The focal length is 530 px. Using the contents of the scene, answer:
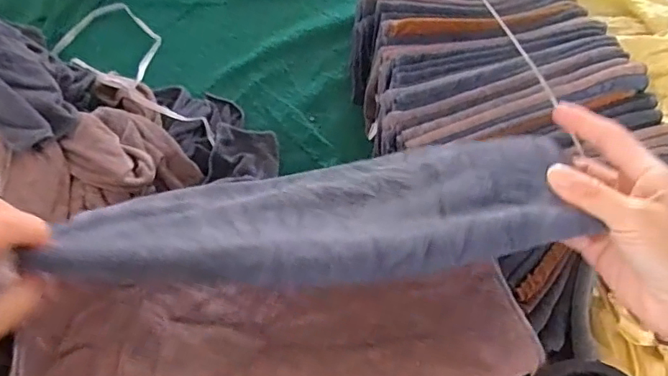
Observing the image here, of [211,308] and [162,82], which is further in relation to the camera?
[162,82]

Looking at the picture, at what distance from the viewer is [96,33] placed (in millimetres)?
937

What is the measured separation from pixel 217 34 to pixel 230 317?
711 mm

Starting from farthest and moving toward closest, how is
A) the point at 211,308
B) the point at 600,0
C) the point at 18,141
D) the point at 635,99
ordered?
the point at 600,0, the point at 635,99, the point at 18,141, the point at 211,308

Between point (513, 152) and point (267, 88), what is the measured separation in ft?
2.066

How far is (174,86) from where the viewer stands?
88.7 centimetres

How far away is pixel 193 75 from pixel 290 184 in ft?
1.879

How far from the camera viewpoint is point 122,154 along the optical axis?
28.30 inches

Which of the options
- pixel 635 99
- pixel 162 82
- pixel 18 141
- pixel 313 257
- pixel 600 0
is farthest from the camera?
pixel 600 0

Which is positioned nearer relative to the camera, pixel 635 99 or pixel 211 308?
pixel 211 308

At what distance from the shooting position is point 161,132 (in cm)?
78.2

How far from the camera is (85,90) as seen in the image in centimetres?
78.8

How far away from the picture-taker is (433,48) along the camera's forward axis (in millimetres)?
763

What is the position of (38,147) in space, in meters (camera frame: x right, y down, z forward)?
(-0.368, -0.050, 0.659)

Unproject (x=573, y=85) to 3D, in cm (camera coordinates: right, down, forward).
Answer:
(31.7, -13.6, 69.6)

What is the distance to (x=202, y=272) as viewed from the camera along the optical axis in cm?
29.5

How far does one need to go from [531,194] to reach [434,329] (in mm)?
119

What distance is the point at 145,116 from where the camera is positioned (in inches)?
32.23

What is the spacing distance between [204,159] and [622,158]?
0.613 m

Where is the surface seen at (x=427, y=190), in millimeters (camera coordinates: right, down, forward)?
(66, 2, 372)

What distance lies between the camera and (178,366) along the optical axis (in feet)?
1.157

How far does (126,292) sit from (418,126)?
44.0 cm

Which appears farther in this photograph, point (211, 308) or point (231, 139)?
point (231, 139)
